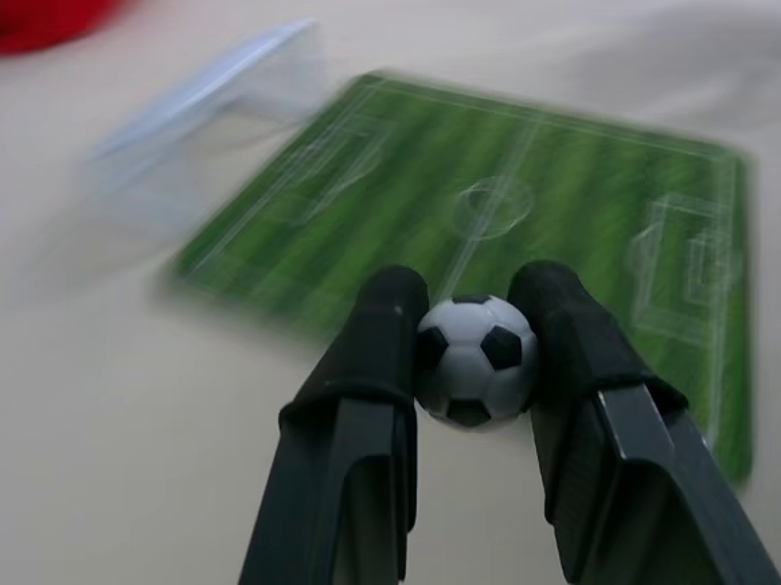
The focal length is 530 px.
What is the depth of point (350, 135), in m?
0.308
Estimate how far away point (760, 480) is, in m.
0.158
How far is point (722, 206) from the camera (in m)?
0.247
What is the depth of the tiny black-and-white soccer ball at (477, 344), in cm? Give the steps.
Actual size ≈ 2.0 cm
Edge pixels: (477, 297), (477, 426)
Size in the image = 426 − 297 = 129 px
Depth = focal length × actual size ÷ size in the image = 530 × 2.0 ÷ 129 = 8.2 cm
